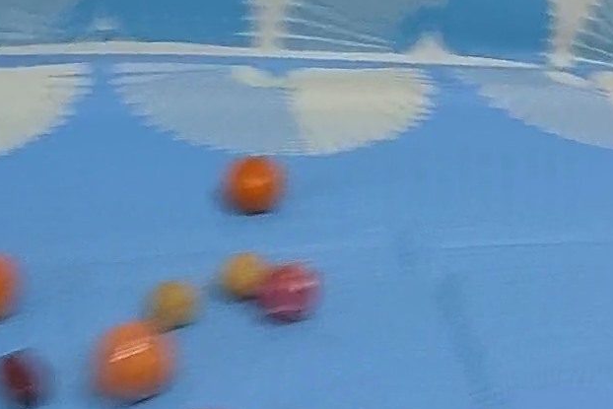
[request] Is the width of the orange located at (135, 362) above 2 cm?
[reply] Yep.
